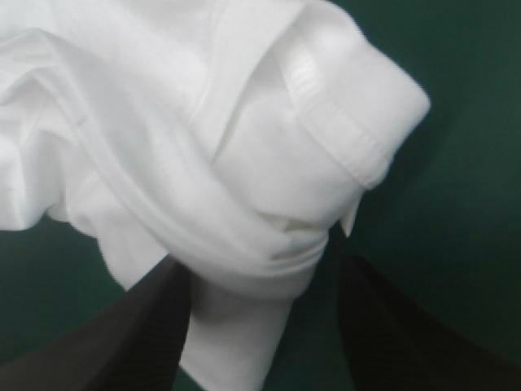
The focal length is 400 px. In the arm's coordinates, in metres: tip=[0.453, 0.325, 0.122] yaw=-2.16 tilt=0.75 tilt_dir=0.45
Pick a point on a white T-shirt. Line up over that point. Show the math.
White T-shirt: pixel (245, 147)
Going straight down, the gripper lands at: (264, 282)
Offset right in the image ≈ -0.001 m
Offset up in the image ≈ 0.041 m
Image right, in the arm's axes = (cos(yaw), sin(yaw)) = (cos(-2.16), sin(-2.16)) = (-0.556, -0.831)
Image up, in the arm's axes = (-sin(yaw), cos(yaw)) = (0.831, -0.556)
Move = offset right * image right + offset up * image up = -0.001 * (-0.556, -0.831) + 0.041 * (0.831, -0.556) = (0.035, -0.022) m
Goal = tip + move = (0.453, 0.325) + (0.035, -0.022) = (0.488, 0.303) m
Distance to move = sqrt(0.035^2 + (-0.022)^2) = 0.041 m
Lined up before moving (within 0.02 m)? 0.041 >= 0.02, so no
